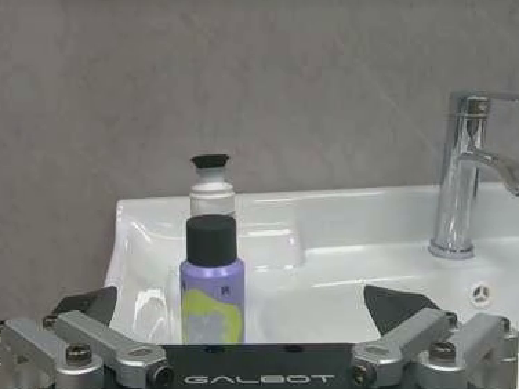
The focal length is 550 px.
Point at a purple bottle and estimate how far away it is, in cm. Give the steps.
Pixel: (213, 269)
Endpoints: (181, 280), (243, 280)
Size in the image = 243 - 181 = 62 px
Real size ≈ 4.1 cm
Distance = focal length * real size / size in the image = 550 * 4.1 / 62 = 36.4 cm
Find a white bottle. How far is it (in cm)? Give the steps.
Pixel: (213, 196)
Endpoints: (193, 185), (231, 185)
Size in the image = 231 - 193 = 38 px
Real size ≈ 3.2 cm
Distance = focal length * real size / size in the image = 550 * 3.2 / 38 = 46.3 cm
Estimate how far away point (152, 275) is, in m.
0.596
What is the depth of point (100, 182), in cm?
65.6
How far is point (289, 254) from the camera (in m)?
0.632
